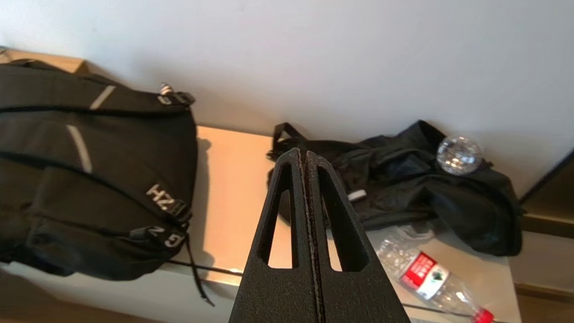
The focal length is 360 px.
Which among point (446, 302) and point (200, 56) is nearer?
point (446, 302)

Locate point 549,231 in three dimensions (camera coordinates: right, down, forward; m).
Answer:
(0.689, 0.185, 0.938)

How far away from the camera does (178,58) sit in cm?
69.8

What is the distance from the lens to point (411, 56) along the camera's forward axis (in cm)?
62.1

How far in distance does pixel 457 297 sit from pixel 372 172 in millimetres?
266

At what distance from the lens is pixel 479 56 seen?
23.72 inches

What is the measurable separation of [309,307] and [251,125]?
758 mm

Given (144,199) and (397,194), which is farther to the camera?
(397,194)

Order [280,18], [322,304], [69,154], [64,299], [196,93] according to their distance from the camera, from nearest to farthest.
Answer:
[322,304], [69,154], [280,18], [196,93], [64,299]

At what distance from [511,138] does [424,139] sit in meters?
0.20

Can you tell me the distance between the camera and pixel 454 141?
24.15 inches

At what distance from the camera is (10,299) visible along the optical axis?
3.609ft

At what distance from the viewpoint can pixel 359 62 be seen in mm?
646

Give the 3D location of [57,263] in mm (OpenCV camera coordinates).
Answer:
(-320, 142, 473)

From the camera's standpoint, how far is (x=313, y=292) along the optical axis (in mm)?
78

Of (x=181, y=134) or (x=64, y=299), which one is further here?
(x=64, y=299)

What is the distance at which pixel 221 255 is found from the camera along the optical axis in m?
0.64

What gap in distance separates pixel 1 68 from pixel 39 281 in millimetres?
634

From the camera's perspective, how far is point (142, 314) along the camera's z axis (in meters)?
1.00

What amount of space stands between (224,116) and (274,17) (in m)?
0.28

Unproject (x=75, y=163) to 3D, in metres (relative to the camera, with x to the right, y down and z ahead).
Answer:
(-0.290, 0.003, 0.471)

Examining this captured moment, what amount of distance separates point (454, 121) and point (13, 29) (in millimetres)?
912

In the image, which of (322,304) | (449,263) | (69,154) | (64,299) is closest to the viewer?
(322,304)
